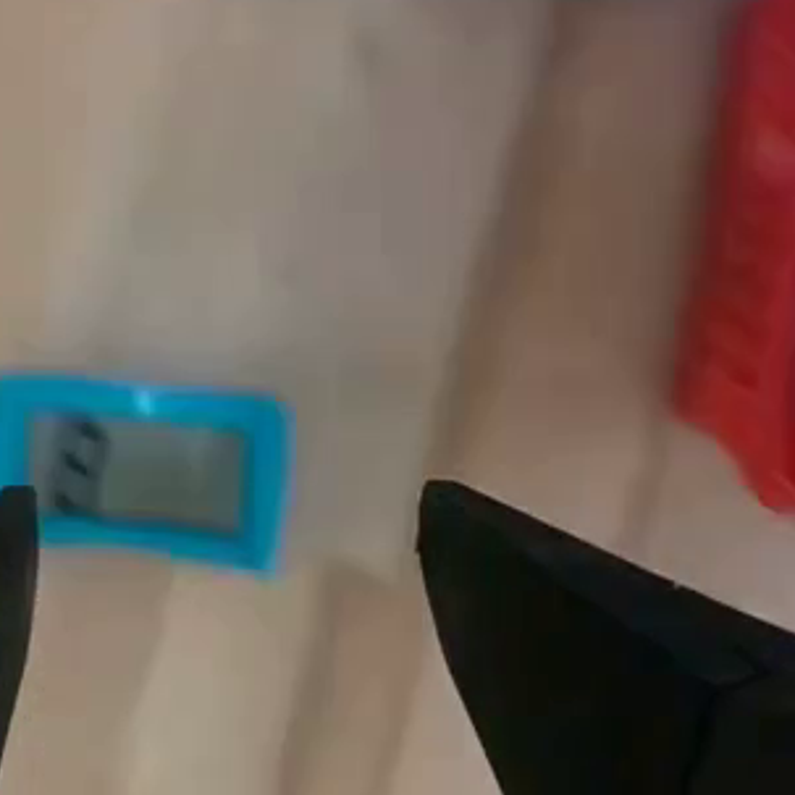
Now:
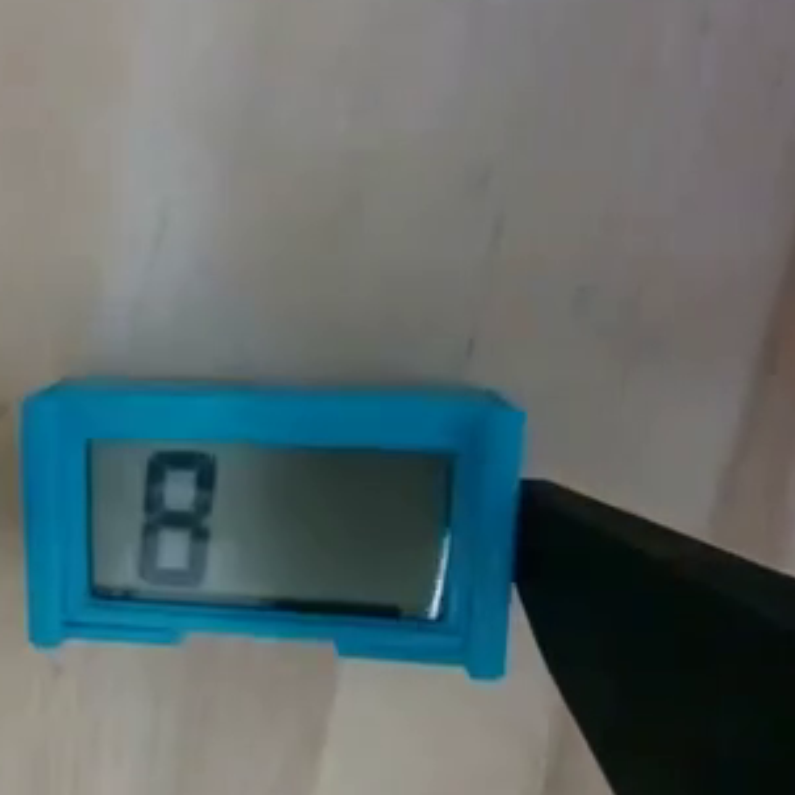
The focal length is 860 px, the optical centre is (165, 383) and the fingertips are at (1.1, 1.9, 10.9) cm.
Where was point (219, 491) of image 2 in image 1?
[106, 448]
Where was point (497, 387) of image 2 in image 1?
[275, 391]
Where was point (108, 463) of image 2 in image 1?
[39, 427]
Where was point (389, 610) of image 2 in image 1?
[204, 528]
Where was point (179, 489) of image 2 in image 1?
[82, 446]
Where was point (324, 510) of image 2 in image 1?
[169, 462]
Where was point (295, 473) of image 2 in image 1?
[152, 439]
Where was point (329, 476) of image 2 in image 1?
[174, 441]
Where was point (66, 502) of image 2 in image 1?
[11, 452]
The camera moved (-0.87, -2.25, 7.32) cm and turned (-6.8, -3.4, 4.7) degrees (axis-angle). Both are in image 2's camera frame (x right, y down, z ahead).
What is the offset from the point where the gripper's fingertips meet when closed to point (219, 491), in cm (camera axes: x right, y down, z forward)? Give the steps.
Same point in image 1: (106, 448)
Lens distortion: small
Without the rotation = (106, 448) rotated by (6.8, 3.4, -4.7) degrees = (159, 348)
Parallax in y = 348 - 491 = -143 px
Pixels from centre = 348 - 383 = -35 px
Depth = (focal length * move down - pixels from centre * move ahead) / parallax = (860 * (-2.25) - (-35) * 7.32) / (-143) = (-1935 - (-256.2)) / (-143) = -1678.8 / (-143) = 11.7 cm
Right of the camera = (x - centre x) * depth / focal length = (219 - 165) * 11.7 / 860 = 0.7 cm
Down from the camera = (y - centre y) * depth / focal length = (491 - 383) * 11.7 / 860 = 1.5 cm
From the fingertips = (right, down, depth) - fingertips = (0.7, 1.5, 11.7) - (1.1, 1.9, 10.9) = (-0.4, -0.4, 0.8) cm
If I closed now, would that point be between the fingertips? maybe
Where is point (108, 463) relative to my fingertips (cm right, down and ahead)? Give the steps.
Same point in image 1: (39, 427)
Lens distortion: small
Without the rotation = (39, 427) rotated by (6.8, 3.4, -4.7) degrees = (91, 333)
Parallax in y = 333 - 463 = -130 px
Pixels from centre = 333 - 383 = -50 px
Depth = (focal length * move down - pixels from centre * move ahead) / parallax = (860 * (-2.25) - (-50) * 7.32) / (-130) = (-1935 - (-366)) / (-130) = -1569 / (-130) = 12.1 cm
Right of the camera = (x - centre x) * depth / focal length = (108 - 165) * 12.1 / 860 = -0.8 cm
Down from the camera = (y - centre y) * depth / focal length = (463 - 383) * 12.1 / 860 = 1.1 cm
From the fingertips = (right, down, depth) - fingertips = (-0.8, 1.1, 12.1) - (1.1, 1.9, 10.9) = (-1.9, -0.8, 1.2) cm
If I closed now, would that point be between the fingertips? maybe
